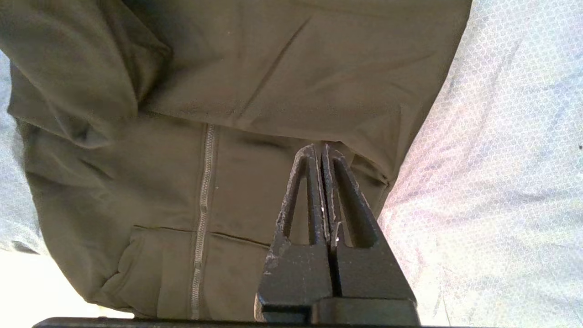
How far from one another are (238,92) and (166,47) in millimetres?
90

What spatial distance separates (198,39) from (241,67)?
0.182ft

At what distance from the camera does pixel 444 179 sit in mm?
367

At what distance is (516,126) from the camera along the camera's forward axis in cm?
34.1

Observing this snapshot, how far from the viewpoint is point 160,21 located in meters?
0.32

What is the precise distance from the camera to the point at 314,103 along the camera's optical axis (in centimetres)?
32.0

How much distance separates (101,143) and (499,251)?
19.63 inches

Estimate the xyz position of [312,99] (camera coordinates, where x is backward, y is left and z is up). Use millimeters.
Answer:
(-320, -22, 70)

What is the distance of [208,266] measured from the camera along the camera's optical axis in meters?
0.38

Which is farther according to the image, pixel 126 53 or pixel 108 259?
pixel 108 259

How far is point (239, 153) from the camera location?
13.75 inches

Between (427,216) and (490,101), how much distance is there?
0.517 ft

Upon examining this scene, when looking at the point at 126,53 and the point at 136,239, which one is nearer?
the point at 126,53

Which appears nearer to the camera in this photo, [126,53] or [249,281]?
[126,53]

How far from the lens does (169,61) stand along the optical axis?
326 mm

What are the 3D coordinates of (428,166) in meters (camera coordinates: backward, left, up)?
(-0.364, -0.170, -0.003)

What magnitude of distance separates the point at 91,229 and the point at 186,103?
0.686ft

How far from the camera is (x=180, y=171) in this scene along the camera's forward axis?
1.174ft

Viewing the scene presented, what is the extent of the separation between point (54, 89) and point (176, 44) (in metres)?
0.12

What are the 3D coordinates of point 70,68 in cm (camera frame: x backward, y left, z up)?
(-27.0, 20.4, 8.8)

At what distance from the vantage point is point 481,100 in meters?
0.34
